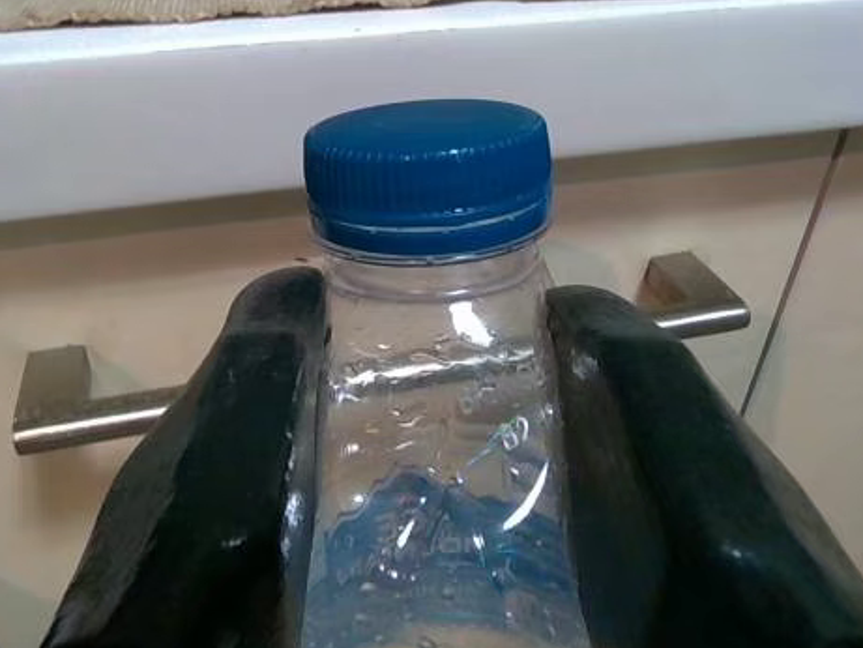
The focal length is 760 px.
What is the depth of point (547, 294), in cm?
9.4
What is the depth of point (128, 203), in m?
0.159
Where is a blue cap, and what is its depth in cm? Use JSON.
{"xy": [429, 173], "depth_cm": 8.0}
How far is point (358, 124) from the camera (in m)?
0.093
